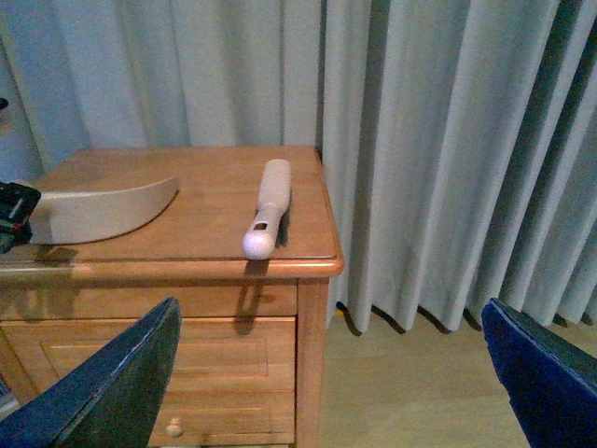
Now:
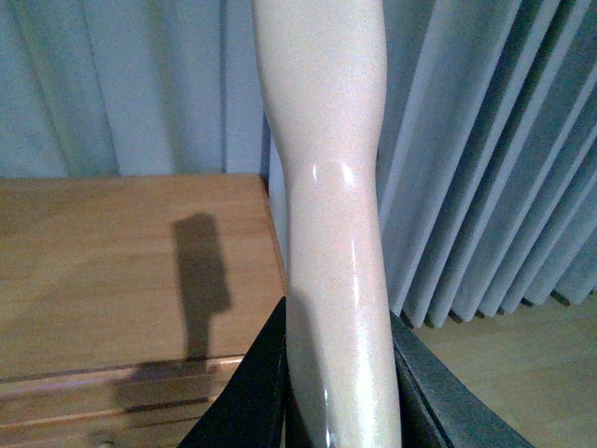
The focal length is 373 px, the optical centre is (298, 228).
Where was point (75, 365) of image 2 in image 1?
[139, 256]
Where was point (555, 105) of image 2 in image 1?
out of view
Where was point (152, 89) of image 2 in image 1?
[220, 61]
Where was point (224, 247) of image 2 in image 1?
hidden
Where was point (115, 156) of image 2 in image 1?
[188, 128]
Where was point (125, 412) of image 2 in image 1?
hidden
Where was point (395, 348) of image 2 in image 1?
on the gripper
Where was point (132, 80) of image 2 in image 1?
[204, 54]
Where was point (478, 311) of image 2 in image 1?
[560, 313]
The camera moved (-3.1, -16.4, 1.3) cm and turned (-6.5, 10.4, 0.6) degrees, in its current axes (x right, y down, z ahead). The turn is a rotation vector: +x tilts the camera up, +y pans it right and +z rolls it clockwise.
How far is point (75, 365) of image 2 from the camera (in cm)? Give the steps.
Match in image 1: (139, 256)
Lens distortion: small
Corrected for the turn = (139, 256) rotated by (6.5, -10.4, -0.6) degrees = (52, 216)
Parallax in y = 216 − 365 = -149 px
Pixels from centre = 216 − 228 = -12 px
Depth = (focal length × move down − pixels from centre × move ahead) / parallax = (373 × (-16.4) − (-12) × 1.3) / (-149) = (-6117.2 − (-15.6)) / (-149) = -6101.6 / (-149) = 41.0 cm
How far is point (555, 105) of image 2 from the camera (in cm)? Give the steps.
Match in image 1: out of view, so can't triangulate
Estimated depth ≈ 71.7 cm
